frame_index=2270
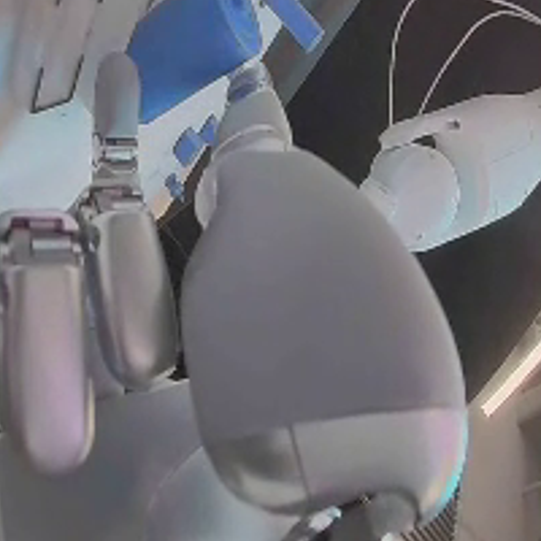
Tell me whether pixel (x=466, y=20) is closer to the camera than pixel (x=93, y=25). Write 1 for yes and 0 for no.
0
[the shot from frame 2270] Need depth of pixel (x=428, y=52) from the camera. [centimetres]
I'd say 61 centimetres.
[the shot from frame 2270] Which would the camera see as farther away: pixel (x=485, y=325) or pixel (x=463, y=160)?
Pixel (x=485, y=325), by depth.
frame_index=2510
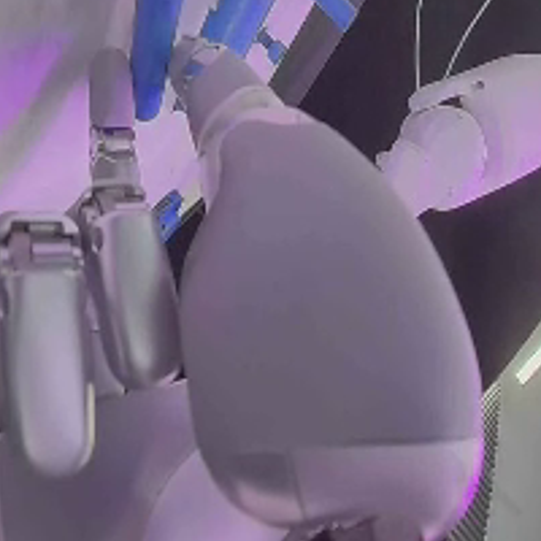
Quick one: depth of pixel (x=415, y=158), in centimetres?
That's 36 centimetres.
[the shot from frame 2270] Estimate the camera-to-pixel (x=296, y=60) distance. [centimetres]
50 centimetres, roughly.
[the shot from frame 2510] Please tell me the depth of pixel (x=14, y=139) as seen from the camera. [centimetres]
Somewhere near 10 centimetres.
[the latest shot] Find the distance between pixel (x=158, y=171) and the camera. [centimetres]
I'd estimate 27 centimetres.
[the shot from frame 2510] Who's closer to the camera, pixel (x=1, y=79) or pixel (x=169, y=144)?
Pixel (x=1, y=79), I think.
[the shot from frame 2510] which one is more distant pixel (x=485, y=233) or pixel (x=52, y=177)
I'd go with pixel (x=485, y=233).
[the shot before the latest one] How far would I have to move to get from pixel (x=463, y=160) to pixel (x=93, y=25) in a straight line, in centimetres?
Looks like 36 centimetres.
